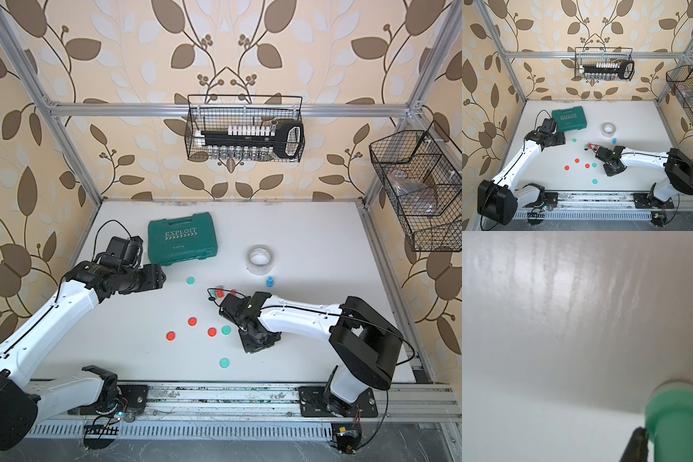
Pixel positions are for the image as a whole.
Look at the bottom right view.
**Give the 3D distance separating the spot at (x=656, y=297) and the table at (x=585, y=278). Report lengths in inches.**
Straight-line distance, the spot at (x=656, y=297) to the table at (x=585, y=278): 1.0 in.

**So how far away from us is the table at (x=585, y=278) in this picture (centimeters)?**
The table at (x=585, y=278) is at a depth of 8.8 cm.

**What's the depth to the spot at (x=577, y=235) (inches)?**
From the lens, the spot at (x=577, y=235) is about 3.2 in away.

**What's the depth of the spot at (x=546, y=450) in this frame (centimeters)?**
The spot at (x=546, y=450) has a depth from the camera of 13.5 cm.

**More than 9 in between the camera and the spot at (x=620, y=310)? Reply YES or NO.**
NO.

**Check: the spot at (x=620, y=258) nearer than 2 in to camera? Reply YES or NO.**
NO.

